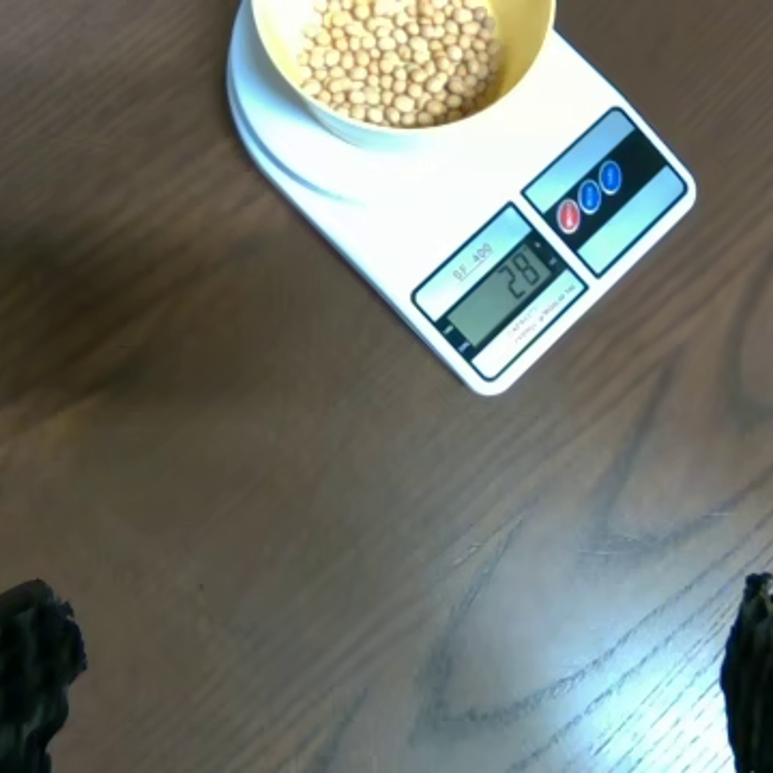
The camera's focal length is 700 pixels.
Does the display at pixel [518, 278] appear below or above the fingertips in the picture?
The display at pixel [518, 278] appears above the fingertips in the picture.

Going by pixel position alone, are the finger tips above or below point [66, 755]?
In the picture, the finger tips are above point [66, 755].

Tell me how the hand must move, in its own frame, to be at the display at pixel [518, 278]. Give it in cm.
Move 5.2 cm right, 2.6 cm down and 24.6 cm forward.

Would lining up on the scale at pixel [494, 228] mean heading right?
Yes

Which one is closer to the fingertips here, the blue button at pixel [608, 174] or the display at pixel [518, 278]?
I'd say the display.

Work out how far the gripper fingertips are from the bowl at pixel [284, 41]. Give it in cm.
I'd put it at 26.8 cm.

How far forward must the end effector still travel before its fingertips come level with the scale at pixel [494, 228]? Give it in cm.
Around 25.6 cm forward.

